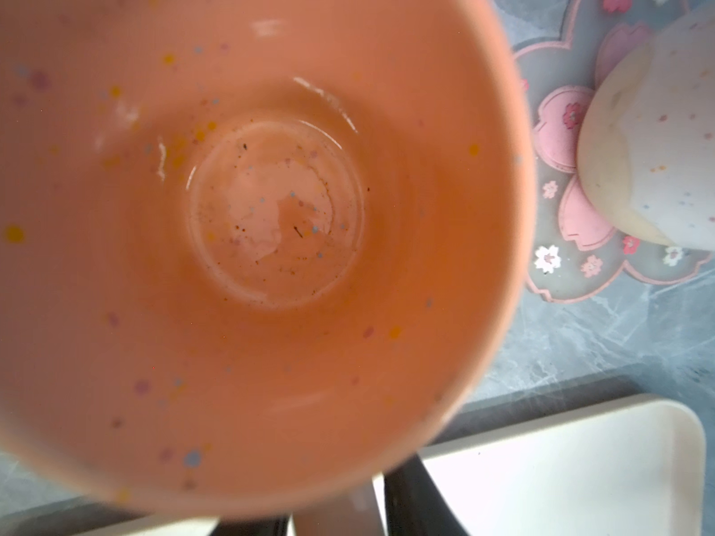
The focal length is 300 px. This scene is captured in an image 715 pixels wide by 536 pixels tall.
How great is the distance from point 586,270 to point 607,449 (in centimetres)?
10.1

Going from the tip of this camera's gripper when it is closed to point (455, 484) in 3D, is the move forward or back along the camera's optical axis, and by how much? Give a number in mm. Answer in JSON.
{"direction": "forward", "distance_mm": 75}

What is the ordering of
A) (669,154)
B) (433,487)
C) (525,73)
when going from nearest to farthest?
1. (433,487)
2. (669,154)
3. (525,73)

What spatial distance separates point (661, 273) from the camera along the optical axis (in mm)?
176

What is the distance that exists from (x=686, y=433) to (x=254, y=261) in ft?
0.82

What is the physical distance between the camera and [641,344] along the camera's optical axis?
7.15 inches

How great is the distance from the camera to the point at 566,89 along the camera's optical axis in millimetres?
150

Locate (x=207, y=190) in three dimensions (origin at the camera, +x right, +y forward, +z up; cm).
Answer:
(-5.9, 11.2, 2.8)

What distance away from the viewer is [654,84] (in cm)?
12.0

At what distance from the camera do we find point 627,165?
0.424 feet

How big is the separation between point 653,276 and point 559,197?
7.3 cm

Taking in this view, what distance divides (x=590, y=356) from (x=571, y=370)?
0.52 inches

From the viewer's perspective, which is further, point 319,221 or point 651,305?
point 651,305

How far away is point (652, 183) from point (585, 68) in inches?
2.50

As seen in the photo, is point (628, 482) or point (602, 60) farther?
point (628, 482)

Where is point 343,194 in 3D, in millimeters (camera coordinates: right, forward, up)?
(-6, 122, 28)

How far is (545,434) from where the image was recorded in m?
0.17

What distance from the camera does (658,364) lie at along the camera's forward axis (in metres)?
0.19

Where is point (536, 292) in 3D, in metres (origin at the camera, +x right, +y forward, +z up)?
(0.092, 0.164, -0.012)

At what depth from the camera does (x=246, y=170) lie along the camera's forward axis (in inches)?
4.53

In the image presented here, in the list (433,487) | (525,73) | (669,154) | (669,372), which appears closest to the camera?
(433,487)

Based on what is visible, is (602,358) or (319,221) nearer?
(319,221)

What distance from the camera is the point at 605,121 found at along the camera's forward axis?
0.13 metres

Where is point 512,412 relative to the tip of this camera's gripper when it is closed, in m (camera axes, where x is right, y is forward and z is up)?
(0.092, 0.078, -0.025)

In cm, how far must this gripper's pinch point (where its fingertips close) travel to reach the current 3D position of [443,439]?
9.6

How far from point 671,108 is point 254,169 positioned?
15.3cm

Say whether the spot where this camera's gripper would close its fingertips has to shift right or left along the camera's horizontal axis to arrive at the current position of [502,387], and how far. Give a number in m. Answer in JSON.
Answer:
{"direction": "right", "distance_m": 0.084}
